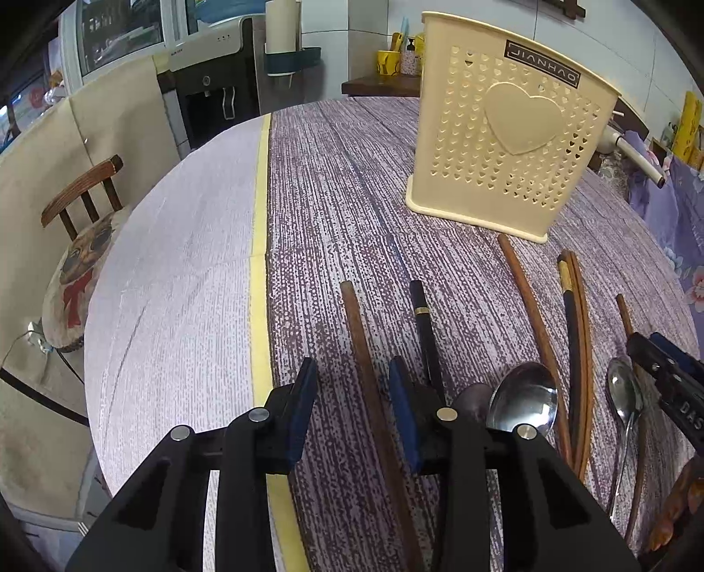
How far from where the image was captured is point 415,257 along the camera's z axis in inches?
6.85

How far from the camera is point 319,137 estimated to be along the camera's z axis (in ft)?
0.958

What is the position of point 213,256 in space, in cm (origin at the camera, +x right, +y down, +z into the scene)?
(-10.0, -2.8, 17.4)

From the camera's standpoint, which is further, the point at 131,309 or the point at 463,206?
the point at 463,206

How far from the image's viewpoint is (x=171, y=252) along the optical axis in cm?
17.7

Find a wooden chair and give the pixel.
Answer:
[79,192]

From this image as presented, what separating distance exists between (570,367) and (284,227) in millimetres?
218

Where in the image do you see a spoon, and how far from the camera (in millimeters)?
(524, 403), 96 millimeters

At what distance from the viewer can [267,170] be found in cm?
24.3

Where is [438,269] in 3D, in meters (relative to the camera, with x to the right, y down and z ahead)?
(0.055, -0.017, 0.168)

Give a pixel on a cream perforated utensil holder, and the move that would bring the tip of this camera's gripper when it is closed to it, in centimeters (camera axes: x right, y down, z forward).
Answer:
(506,145), offset (10.2, -13.3, 0.6)

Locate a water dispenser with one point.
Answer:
[211, 88]

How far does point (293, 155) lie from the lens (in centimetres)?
26.3

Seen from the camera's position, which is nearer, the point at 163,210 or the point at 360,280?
the point at 360,280

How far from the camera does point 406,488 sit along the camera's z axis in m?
0.095

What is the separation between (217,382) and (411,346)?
10.3cm

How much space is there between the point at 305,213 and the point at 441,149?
0.111m

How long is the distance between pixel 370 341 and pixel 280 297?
5.8cm

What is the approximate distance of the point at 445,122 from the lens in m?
0.139

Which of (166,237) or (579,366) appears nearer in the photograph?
(579,366)

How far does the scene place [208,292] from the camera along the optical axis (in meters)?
0.155

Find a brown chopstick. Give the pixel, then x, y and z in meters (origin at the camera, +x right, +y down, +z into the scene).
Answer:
[365, 365], at (0.006, 0.035, 0.130)

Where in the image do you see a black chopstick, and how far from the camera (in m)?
(425, 326), 0.140 m
